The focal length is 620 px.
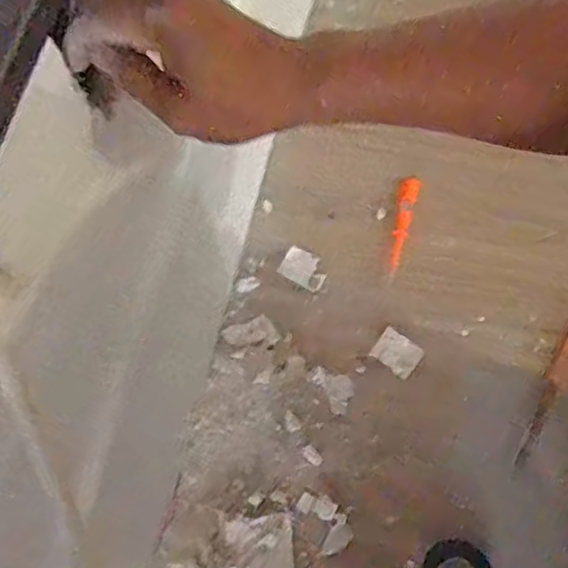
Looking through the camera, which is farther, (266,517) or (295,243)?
(295,243)

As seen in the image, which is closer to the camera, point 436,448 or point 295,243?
point 436,448

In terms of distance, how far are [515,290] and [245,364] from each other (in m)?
0.307

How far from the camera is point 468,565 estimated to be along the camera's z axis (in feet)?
1.883

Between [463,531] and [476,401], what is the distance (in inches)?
5.10

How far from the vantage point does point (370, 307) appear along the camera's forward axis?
672mm

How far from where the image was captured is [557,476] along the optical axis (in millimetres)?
579

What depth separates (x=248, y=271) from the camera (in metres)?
0.704

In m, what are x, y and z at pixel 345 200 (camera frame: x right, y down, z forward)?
(0.073, -0.097, 0.722)

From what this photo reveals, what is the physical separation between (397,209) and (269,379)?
0.238m

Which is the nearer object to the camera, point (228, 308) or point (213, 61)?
point (213, 61)

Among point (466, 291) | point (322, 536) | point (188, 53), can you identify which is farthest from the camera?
point (466, 291)

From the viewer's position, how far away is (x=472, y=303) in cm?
66.5

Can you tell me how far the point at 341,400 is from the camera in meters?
0.645

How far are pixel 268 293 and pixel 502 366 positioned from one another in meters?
0.264

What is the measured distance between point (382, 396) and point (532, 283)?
8.38 inches

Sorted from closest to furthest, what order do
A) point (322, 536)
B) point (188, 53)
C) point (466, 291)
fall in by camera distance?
point (188, 53) → point (322, 536) → point (466, 291)

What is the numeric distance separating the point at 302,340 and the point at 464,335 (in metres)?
0.176

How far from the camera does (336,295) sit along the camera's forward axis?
68.0 centimetres

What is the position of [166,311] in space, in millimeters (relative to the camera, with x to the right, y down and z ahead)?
(-120, 30, 680)

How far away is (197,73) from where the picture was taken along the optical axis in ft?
1.194

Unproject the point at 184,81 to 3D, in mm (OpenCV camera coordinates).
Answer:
(-54, -113, 364)

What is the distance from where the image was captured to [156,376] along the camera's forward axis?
2.206 ft
